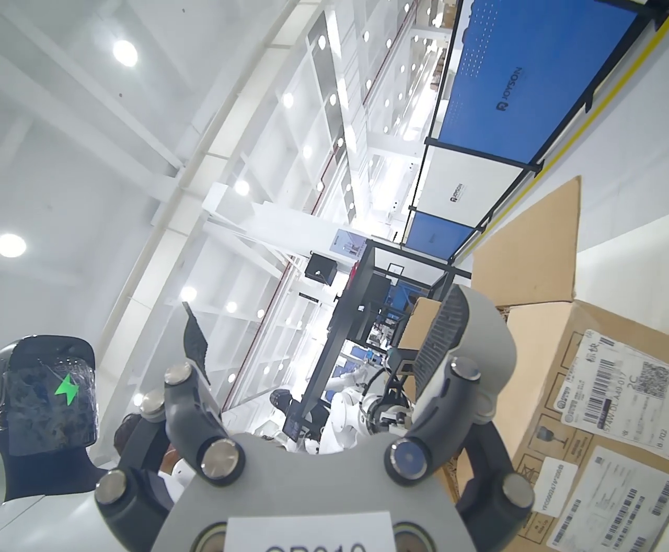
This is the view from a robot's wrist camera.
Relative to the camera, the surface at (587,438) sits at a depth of 187 mm.
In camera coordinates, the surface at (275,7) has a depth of 4029 mm.
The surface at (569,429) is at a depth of 192 mm.
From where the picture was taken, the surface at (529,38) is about 1512 mm away.
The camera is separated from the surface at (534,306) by 272 mm.
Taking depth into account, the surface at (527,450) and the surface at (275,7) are 6252 mm apart.
